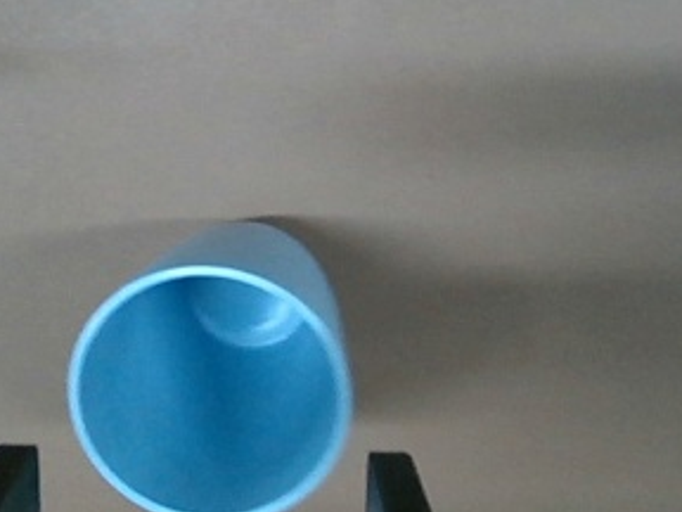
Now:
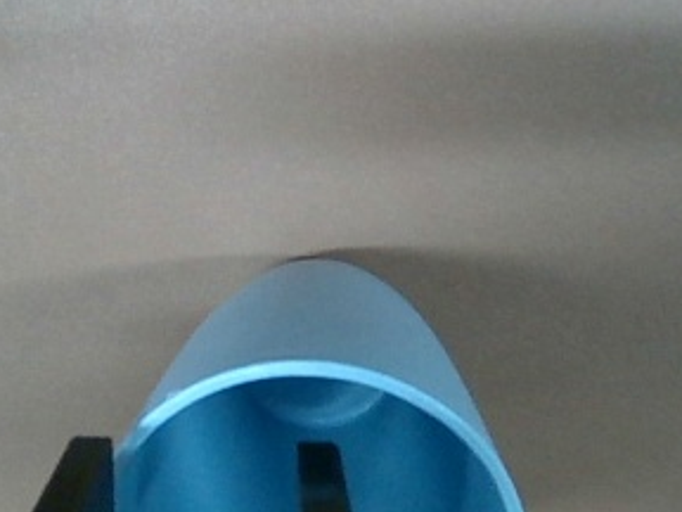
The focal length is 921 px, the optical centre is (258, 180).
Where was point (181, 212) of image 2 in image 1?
[152, 185]
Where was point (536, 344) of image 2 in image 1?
[412, 292]
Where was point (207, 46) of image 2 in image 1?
[173, 64]
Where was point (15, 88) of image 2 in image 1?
[33, 91]
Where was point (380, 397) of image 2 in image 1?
[297, 329]
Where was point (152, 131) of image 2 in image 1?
[132, 125]
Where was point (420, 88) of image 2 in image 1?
[327, 99]
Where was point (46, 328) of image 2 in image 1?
[50, 270]
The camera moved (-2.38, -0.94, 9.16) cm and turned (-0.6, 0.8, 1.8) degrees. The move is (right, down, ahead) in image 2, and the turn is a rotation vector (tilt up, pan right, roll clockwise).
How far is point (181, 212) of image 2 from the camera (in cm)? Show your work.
Match in image 1: (152, 185)
Lens distortion: small
With the camera's turn undone = (152, 185) rotated by (0.6, -0.8, -1.8) degrees = (139, 179)
Disparity in x = 139 - 181 = -42 px
Pixels from centre = 139 - 258 = -119 px
Depth = (focal length * move right - pixels from centre * move ahead) / disparity = (921 * (-2.38) - (-119) * 9.16) / (-42) = (-2191.98 - (-1090.04)) / (-42) = -1101.94 / (-42) = 26.2 cm
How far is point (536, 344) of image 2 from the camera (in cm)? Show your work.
Match in image 1: (412, 292)
Lens distortion: small
With the camera's turn undone = (412, 292) rotated by (0.6, -0.8, -1.8) degrees = (402, 277)
Disparity in x = 402 - 536 = -134 px
Pixels from centre = 402 - 258 = 144 px
Depth = (focal length * move right - pixels from centre * move ahead) / disparity = (921 * (-2.38) - 144 * 9.16) / (-134) = (-2191.98 - 1319.04) / (-134) = -3511.02 / (-134) = 26.2 cm
